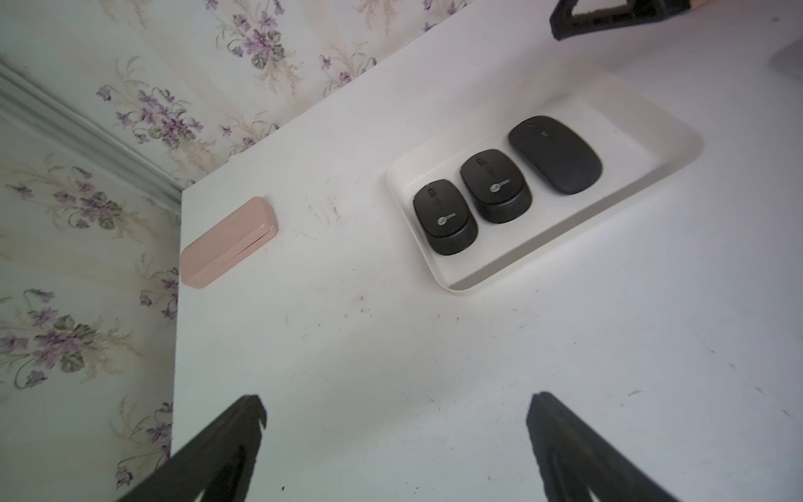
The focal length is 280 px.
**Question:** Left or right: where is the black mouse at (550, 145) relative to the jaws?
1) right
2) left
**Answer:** 1)

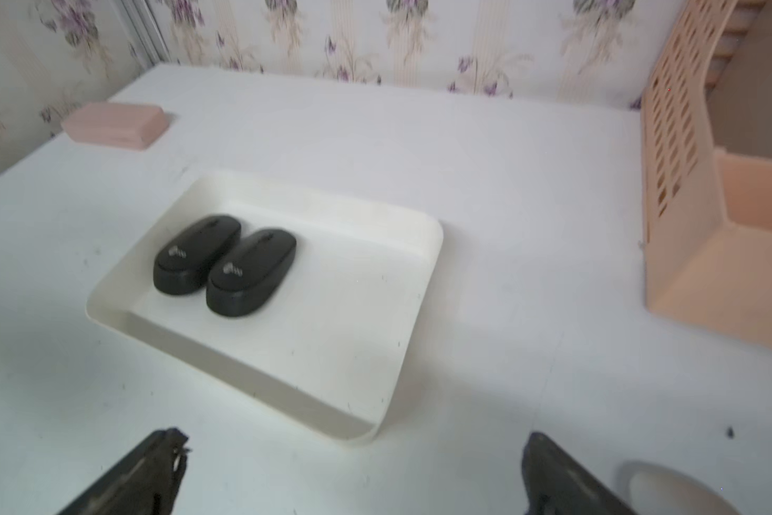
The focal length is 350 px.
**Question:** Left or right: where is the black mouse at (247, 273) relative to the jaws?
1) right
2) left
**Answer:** 2)

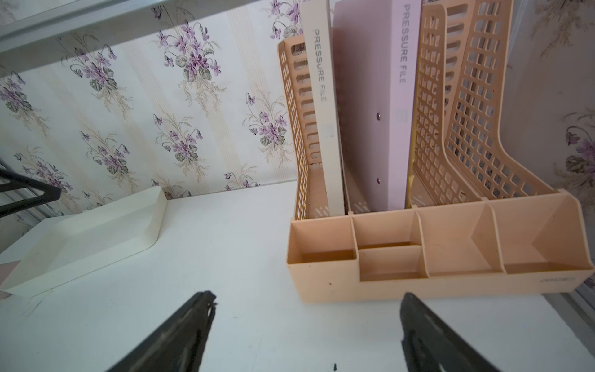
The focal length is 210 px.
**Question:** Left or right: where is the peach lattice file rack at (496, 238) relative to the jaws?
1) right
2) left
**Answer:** 1)

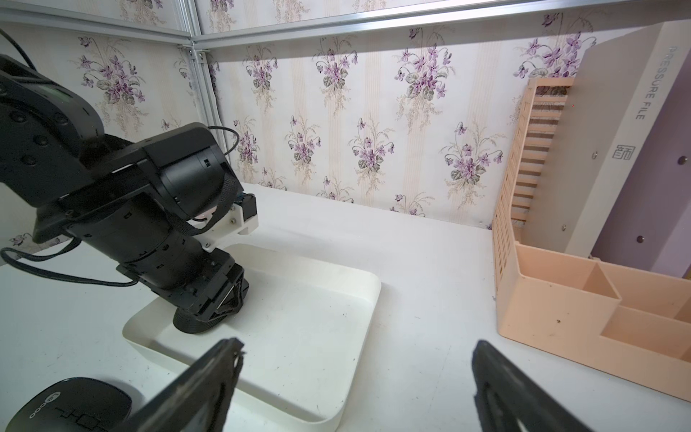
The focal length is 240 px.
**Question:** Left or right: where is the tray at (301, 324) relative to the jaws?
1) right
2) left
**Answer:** 2)

